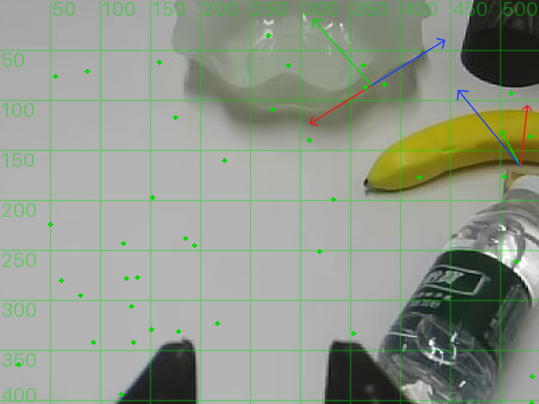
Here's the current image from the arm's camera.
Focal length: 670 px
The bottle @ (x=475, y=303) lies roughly 271 mm from the fingertips.
